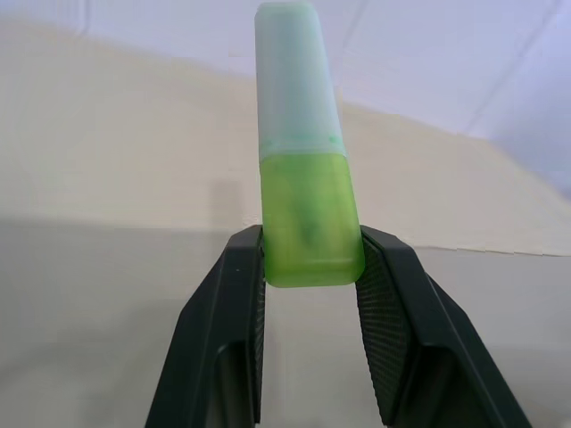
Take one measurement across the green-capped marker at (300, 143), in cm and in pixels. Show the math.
Real size ≈ 2.5 cm
Edge pixels: (259, 146), (342, 141)
Size in pixels = √((342 − 259)² + (146 − 141)²) = 83 px
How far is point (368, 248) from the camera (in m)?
0.085
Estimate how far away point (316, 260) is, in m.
0.087
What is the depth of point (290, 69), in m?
0.119
